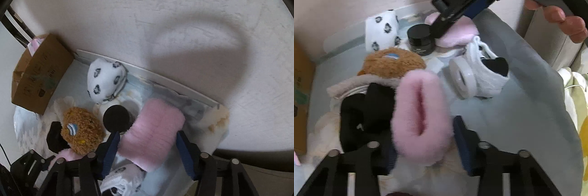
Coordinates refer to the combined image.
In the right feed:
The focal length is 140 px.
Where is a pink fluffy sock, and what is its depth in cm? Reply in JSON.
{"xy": [421, 117], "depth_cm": 9.7}
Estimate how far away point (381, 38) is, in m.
0.18
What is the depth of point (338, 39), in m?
0.20
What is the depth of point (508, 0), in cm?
24.2
